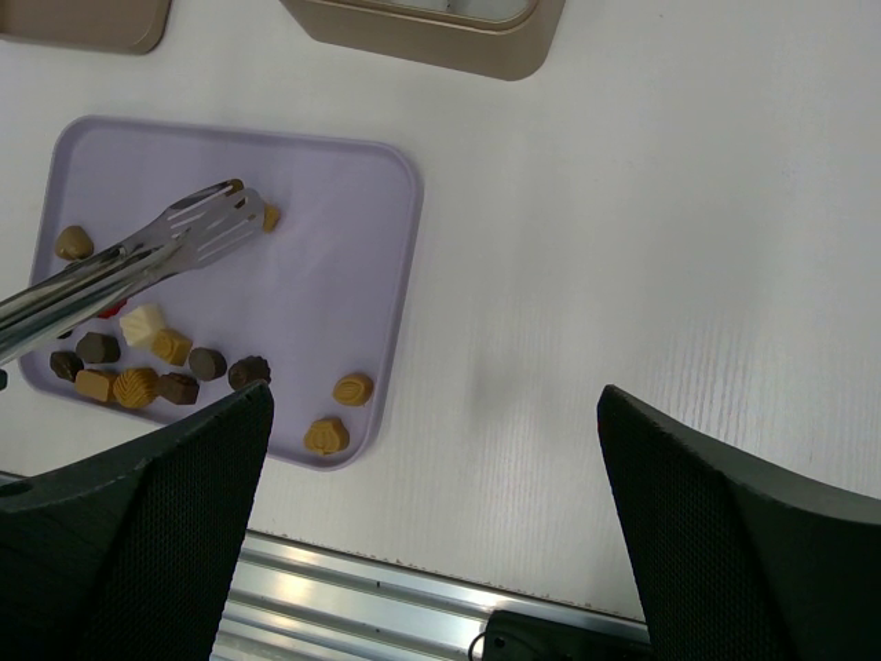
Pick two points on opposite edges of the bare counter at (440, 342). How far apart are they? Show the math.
Actual size ~ 32.8 cm
Edge pixels: (440, 69), (440, 572)
Size in pixels = 572 - 69 = 503 px
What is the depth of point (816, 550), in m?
0.06
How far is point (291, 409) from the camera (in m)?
0.37
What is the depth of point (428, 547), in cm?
34.4
